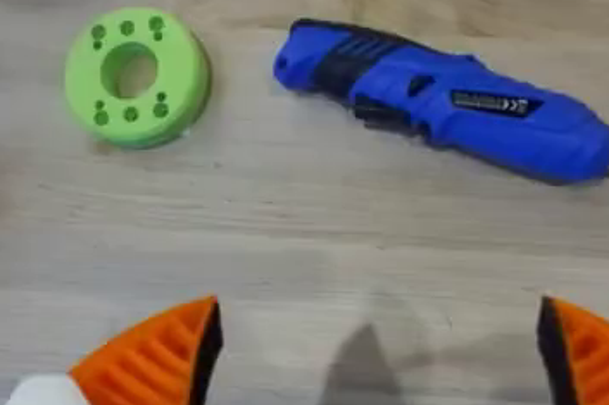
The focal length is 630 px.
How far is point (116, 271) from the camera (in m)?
0.401
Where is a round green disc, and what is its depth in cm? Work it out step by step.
Pixel: (140, 121)
Opposite edges: (66, 77), (209, 77)
Apparent size = 209 - 66 = 143 px
Physical size ≈ 9.0 cm
Distance from the camera = focal length * physical size / apparent size = 630 * 9.0 / 143 = 39.7 cm
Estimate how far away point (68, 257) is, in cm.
40.4
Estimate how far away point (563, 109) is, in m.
0.346
